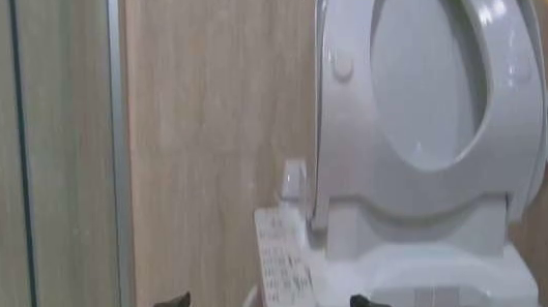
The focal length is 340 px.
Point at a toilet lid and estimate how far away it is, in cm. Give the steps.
Position in the image: (431, 81)
Edges: (318, 87), (543, 87)
Apparent span = 543 - 318 = 225 px
Real span ≈ 37.5 cm
Distance = focal length · real span / apparent span = 340 · 37.5 / 225 = 56.7 cm
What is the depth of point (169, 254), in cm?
88.6
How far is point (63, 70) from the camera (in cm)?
64.2
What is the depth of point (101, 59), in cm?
78.8
